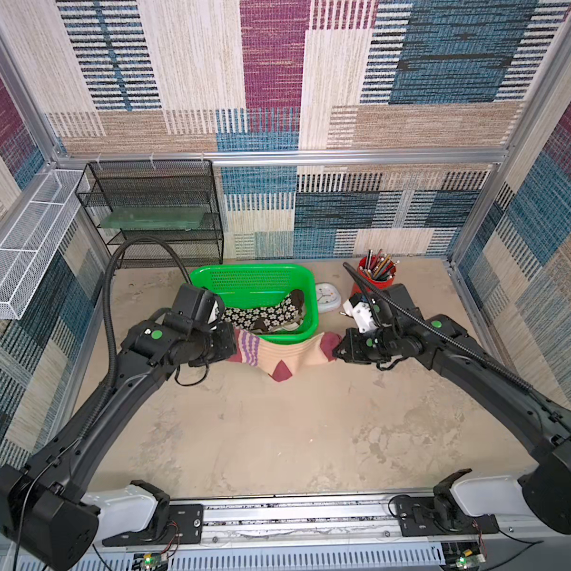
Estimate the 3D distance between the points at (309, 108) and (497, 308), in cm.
77.2
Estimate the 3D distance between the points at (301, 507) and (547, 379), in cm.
66.2
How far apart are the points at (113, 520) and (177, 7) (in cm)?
91.5
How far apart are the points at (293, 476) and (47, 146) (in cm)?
99.8
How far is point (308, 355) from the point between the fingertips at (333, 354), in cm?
5.6
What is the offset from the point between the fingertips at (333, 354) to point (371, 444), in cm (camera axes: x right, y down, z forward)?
10.0, 22.2, 5.2
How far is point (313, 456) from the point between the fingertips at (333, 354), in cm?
25.2
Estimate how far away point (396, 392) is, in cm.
93.3
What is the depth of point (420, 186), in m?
1.058
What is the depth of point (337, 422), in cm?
88.0
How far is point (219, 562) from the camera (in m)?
0.710
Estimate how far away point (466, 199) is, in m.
1.094
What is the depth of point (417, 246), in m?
1.240
